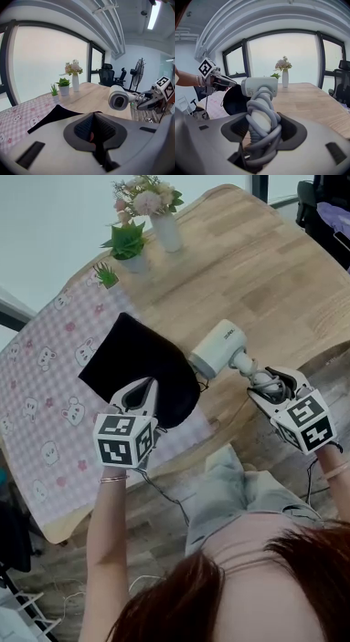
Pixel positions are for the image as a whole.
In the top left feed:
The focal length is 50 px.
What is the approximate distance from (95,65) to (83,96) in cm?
150.0

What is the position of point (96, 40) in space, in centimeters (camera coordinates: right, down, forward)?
(22.0, -127.6, 109.0)

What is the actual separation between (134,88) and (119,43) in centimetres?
221.5

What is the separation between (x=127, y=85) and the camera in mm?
2249

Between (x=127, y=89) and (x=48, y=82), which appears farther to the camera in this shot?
(x=127, y=89)

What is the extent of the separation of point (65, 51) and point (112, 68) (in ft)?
8.121

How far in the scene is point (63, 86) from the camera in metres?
0.452

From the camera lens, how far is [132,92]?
212.0 centimetres

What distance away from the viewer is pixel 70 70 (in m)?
0.472

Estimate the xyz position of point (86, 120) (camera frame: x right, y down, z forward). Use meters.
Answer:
(-0.003, 0.058, 0.084)

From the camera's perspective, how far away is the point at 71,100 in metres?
0.417

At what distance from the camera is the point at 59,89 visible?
17.66 inches

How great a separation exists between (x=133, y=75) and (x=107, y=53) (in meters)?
1.325

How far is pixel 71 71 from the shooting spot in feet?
1.594

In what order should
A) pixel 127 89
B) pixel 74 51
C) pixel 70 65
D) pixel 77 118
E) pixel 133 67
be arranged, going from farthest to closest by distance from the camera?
pixel 127 89 > pixel 133 67 > pixel 74 51 > pixel 70 65 > pixel 77 118

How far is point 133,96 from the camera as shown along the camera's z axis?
0.526 feet

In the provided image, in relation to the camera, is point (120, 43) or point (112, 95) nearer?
point (112, 95)

